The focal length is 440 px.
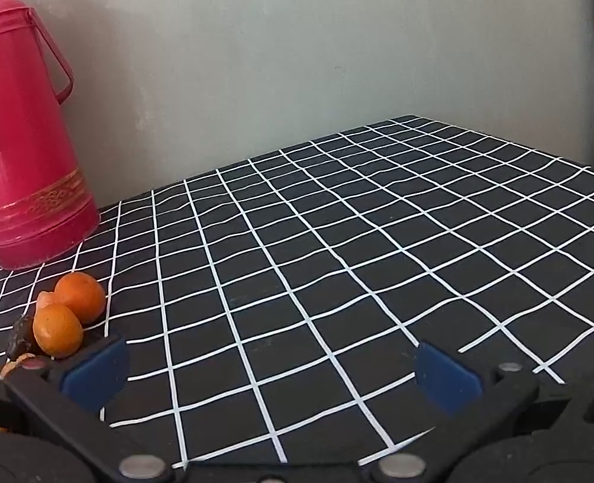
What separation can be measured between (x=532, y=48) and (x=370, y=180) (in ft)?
1.844

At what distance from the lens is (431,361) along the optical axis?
11.7 cm

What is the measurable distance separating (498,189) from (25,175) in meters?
0.474

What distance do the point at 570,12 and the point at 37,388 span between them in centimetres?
104.5

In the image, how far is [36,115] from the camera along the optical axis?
1.303 feet

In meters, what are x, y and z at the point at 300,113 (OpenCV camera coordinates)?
(0.007, -0.184, 0.619)

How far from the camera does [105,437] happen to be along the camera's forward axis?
62 millimetres

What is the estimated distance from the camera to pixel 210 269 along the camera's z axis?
1.160 ft

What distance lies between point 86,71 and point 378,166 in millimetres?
390

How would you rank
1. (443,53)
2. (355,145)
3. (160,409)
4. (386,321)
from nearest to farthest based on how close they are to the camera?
1. (160,409)
2. (386,321)
3. (355,145)
4. (443,53)

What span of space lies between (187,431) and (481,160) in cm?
39.7

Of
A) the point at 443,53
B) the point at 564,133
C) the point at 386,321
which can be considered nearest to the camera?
the point at 386,321

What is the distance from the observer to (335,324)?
0.867 feet

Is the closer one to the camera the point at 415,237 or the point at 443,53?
the point at 415,237

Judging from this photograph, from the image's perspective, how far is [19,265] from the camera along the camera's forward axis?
42.5 cm

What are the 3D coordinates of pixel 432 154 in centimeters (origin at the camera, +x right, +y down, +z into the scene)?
(15.8, -10.0, 49.0)

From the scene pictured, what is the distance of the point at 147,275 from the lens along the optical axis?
0.363 meters

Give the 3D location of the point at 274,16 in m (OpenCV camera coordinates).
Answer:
(-0.029, -0.310, 0.554)

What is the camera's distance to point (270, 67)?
580 millimetres

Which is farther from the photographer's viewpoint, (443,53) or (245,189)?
(443,53)

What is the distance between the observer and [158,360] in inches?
10.29

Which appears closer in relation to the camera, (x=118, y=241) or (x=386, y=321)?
(x=386, y=321)

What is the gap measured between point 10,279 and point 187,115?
0.313 m
